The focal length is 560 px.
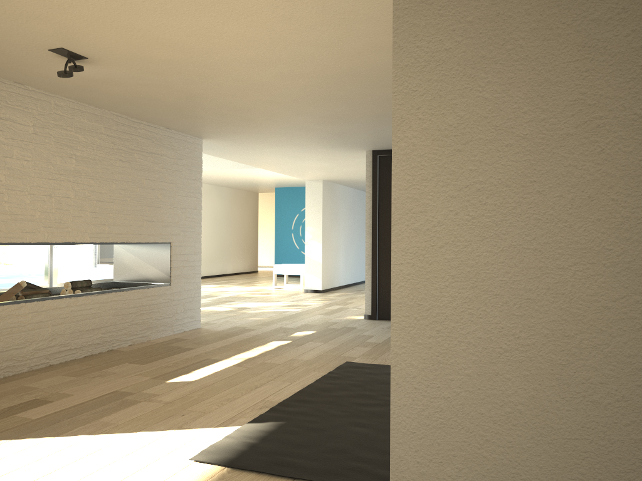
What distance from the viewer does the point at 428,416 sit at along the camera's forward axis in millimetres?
1282

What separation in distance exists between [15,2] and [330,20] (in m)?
1.40

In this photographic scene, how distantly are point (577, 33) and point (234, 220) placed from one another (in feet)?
43.4

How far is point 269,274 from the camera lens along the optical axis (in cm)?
1477

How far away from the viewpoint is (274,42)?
2917mm

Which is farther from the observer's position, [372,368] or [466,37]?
[372,368]

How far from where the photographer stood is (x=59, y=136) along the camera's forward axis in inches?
160

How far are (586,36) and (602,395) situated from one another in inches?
29.6

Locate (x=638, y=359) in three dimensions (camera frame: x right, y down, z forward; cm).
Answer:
(64, 26, 113)

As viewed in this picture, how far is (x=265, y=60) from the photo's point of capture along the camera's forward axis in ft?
10.5

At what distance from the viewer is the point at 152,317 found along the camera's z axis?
16.5ft

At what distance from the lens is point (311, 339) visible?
5.09 m

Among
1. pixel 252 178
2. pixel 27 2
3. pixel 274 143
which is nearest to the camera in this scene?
pixel 27 2

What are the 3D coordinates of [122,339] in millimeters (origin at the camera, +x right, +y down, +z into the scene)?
(-1663, 888, 4660)

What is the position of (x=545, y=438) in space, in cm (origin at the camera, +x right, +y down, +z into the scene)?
(48, 44, 119)

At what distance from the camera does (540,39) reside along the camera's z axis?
1.20 metres

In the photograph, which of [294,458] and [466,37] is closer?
[466,37]

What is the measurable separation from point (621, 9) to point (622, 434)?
876 millimetres

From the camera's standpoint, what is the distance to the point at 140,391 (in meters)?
3.34

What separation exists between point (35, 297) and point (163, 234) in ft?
4.30

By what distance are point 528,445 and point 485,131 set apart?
2.28 ft

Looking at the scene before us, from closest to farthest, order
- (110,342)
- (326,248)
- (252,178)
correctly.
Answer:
(110,342)
(326,248)
(252,178)

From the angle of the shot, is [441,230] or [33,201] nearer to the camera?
[441,230]
